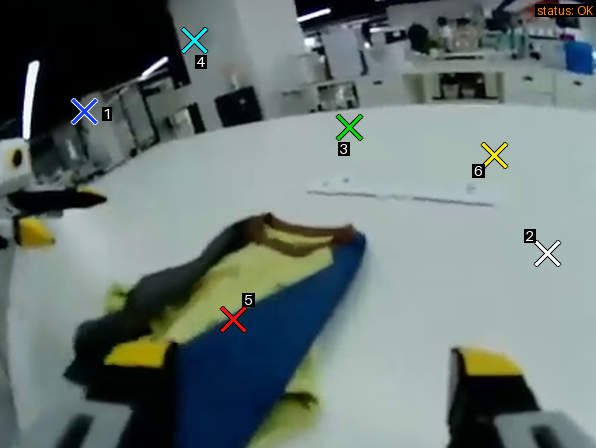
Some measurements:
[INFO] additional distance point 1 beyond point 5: 3.83 m
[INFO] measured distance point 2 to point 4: 3.29 m
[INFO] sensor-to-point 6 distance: 0.42 m
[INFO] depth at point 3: 0.76 m
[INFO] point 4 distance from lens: 2.51 m
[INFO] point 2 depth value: 0.22 m
